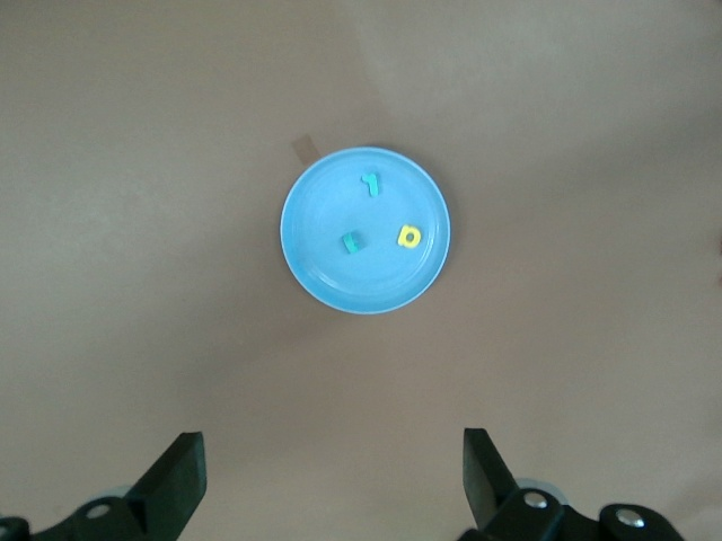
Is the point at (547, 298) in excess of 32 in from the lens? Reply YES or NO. NO
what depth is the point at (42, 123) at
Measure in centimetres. 50.2 cm
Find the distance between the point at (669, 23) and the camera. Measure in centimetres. 45.8 cm
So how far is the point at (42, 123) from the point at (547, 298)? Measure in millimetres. 642 mm
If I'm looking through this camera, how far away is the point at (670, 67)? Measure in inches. 18.5 in
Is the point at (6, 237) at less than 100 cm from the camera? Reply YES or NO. YES
